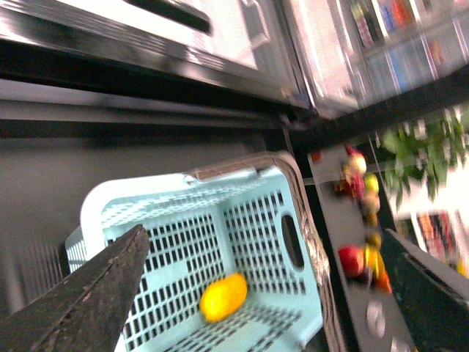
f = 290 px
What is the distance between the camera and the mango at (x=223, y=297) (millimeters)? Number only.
533
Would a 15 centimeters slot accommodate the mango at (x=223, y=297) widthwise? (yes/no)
yes
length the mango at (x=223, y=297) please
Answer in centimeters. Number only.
10.4
